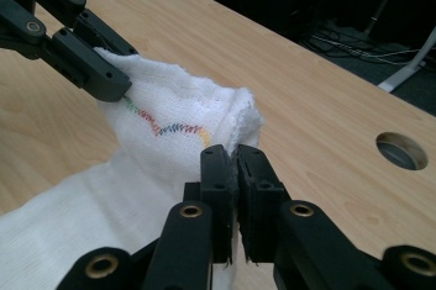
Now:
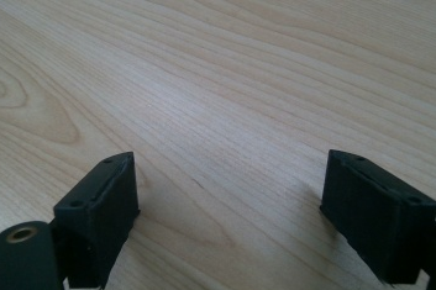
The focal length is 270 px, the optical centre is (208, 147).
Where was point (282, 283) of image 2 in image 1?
out of view
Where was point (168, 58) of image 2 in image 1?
out of view
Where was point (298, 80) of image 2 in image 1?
out of view
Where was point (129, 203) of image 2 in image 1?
on the gripper
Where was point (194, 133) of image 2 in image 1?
out of view
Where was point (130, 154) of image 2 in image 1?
on the gripper
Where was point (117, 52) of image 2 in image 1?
out of view
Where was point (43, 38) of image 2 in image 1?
out of view
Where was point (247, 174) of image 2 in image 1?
out of view
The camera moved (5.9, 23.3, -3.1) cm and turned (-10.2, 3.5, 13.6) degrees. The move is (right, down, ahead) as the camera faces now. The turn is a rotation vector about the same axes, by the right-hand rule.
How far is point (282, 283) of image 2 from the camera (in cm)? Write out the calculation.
Match in image 1: out of view, so can't triangulate
Depth by eye: about 9.8 cm
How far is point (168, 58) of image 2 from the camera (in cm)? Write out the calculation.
Match in image 1: out of view, so can't triangulate
Depth by eye: about 14.9 cm
